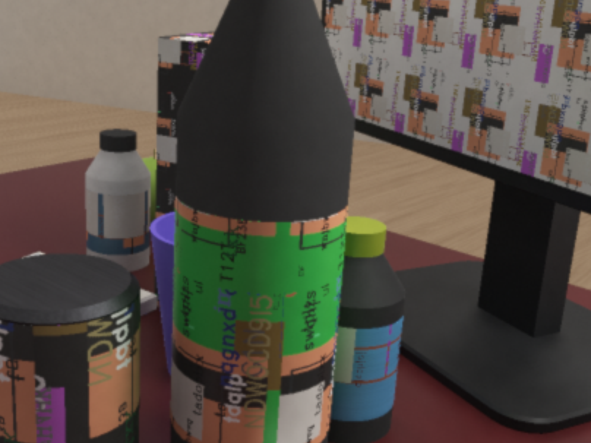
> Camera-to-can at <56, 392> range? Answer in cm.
32.7
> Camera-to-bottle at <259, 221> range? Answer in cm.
31.8
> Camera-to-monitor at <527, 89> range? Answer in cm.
53.4
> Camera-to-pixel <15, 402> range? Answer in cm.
32.8
